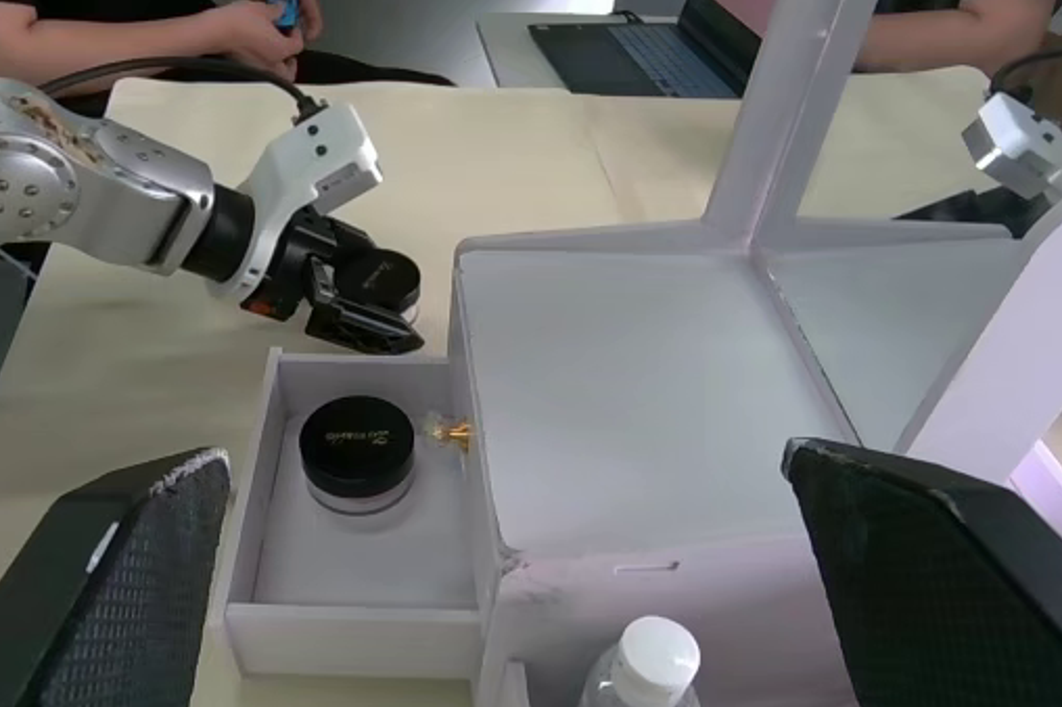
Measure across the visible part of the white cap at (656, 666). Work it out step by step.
True span ≈ 2.1 cm
Opposite edges: (620, 648), (689, 683)
Span in the image = sqrt((689 - 620)^2 + (683 - 648)^2) = 77 px
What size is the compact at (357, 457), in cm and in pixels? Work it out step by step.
True span ≈ 5.5 cm
Opposite edges: (357, 396), (357, 513)
Span in the image = 513 - 396 = 117 px
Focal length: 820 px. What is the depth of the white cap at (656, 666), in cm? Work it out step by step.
Depth = focal length * true span / span in the image = 820 * 2.1 / 77 = 22.4 cm
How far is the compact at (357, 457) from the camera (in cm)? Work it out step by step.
Depth = focal length * true span / span in the image = 820 * 5.5 / 117 = 38.5 cm
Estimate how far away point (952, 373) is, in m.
0.208
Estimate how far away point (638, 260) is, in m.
0.361
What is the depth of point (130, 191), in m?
0.361
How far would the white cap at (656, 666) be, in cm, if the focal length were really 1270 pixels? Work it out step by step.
Depth = focal length * true span / span in the image = 1270 * 2.1 / 77 = 34.6 cm
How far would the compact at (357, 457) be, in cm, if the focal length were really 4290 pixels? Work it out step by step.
Depth = focal length * true span / span in the image = 4290 * 5.5 / 117 = 201.7 cm
